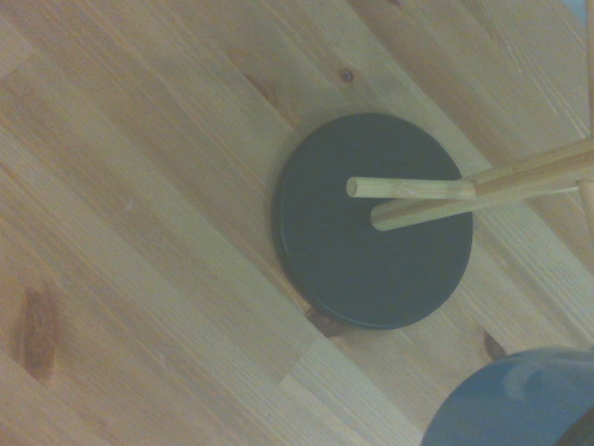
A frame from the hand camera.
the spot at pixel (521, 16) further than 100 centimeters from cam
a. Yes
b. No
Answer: b
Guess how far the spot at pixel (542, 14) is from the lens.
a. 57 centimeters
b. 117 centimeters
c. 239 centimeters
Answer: a
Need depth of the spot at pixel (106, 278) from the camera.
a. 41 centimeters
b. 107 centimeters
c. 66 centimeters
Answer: a
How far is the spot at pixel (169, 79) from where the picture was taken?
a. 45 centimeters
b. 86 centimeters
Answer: a
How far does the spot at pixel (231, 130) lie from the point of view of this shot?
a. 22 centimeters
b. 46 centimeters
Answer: b
